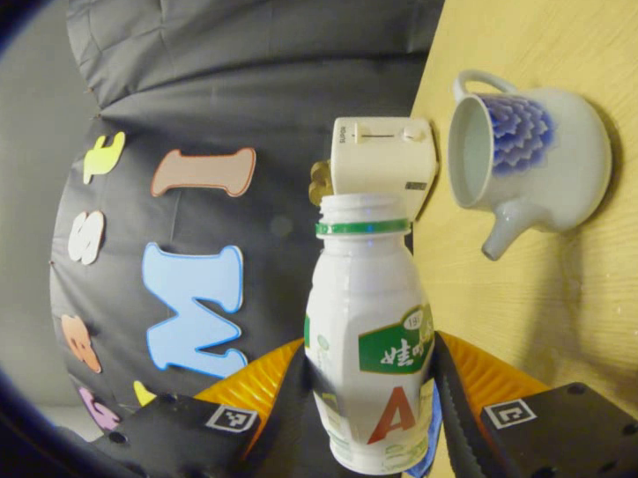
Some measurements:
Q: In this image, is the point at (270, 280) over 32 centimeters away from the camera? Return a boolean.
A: true
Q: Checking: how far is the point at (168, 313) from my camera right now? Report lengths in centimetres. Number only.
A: 63.1
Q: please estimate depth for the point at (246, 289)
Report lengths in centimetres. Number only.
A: 63.4
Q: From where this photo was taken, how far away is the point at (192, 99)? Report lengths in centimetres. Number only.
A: 86.3
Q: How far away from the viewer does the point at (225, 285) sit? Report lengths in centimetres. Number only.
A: 63.6
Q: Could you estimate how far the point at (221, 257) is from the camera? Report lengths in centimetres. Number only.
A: 65.5
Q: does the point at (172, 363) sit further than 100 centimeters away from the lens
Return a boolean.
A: false
